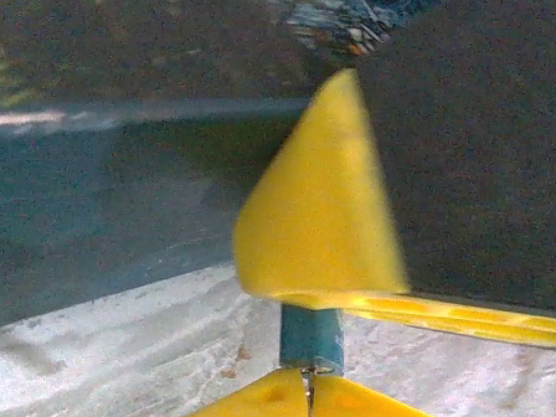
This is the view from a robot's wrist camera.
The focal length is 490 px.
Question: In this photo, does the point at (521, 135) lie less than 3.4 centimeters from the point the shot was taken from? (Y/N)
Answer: N

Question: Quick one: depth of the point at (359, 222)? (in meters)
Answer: about 0.073 meters

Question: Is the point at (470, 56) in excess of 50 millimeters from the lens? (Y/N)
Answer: Y

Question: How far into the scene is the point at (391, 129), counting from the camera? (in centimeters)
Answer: about 7.2 centimeters

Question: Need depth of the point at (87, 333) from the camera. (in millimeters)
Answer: about 129 millimeters

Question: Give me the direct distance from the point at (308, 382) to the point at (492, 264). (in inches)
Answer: about 1.5 inches

